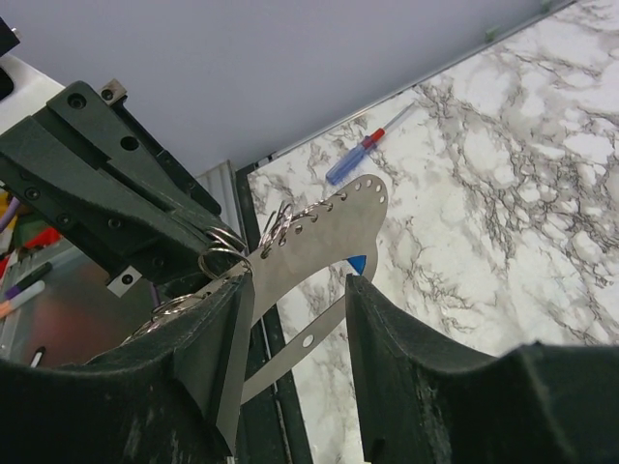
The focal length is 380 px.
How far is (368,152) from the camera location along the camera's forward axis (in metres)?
0.61

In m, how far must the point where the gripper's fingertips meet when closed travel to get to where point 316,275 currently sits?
0.38

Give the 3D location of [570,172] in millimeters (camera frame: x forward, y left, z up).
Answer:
(464, -319, 77)

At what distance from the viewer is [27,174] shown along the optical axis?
0.18 meters

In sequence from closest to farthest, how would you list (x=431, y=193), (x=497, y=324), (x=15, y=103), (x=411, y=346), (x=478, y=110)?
(x=411, y=346)
(x=15, y=103)
(x=497, y=324)
(x=431, y=193)
(x=478, y=110)

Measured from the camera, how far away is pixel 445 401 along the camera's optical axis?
0.154 feet

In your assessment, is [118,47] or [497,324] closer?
[497,324]

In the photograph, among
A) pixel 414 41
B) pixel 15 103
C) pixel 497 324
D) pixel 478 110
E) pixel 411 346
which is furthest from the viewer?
pixel 414 41

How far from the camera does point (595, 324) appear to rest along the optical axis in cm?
37.1

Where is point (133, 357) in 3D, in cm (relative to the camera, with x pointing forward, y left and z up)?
(7.2, 3.4, -2.3)

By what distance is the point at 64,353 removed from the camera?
0.65 meters

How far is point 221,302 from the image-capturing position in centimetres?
11.1

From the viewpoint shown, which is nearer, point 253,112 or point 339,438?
point 339,438

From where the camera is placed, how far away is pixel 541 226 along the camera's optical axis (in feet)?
1.45

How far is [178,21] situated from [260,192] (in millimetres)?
285

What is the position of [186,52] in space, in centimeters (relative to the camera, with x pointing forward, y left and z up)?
(57.7, 19.4, 28.0)

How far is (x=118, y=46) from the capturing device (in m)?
0.55

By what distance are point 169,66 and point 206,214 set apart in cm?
52.1

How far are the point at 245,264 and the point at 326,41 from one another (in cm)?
57.0

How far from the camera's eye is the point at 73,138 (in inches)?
7.19

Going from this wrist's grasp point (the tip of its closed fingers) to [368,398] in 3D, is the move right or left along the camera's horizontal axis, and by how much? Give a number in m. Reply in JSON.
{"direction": "right", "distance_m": 0.021}

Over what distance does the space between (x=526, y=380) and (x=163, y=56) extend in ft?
2.16

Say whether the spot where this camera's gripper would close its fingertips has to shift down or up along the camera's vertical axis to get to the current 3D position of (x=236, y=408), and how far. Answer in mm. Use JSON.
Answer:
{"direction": "down", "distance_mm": 38}

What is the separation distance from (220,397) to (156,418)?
0.04 metres

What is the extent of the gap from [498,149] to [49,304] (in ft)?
2.77

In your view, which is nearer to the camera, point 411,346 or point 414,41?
point 411,346

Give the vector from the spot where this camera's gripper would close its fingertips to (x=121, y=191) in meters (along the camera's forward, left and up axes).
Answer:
(0.021, 0.080, 0.039)
